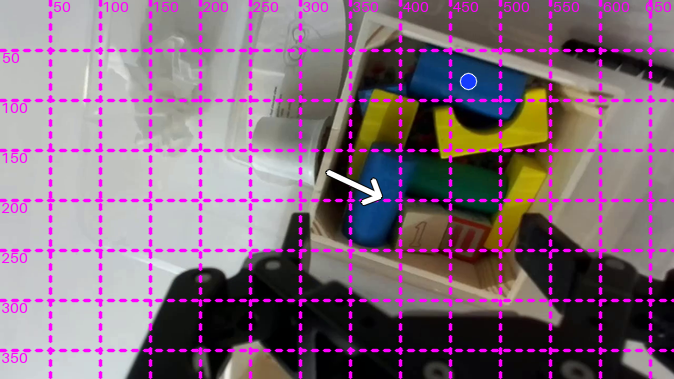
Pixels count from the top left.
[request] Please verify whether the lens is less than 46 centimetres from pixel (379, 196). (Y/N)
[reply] Y
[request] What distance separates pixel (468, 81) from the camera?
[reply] It's roughly 21.9 centimetres from the lens.
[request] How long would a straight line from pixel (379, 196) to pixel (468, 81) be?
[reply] My estimate is 8.2 centimetres.
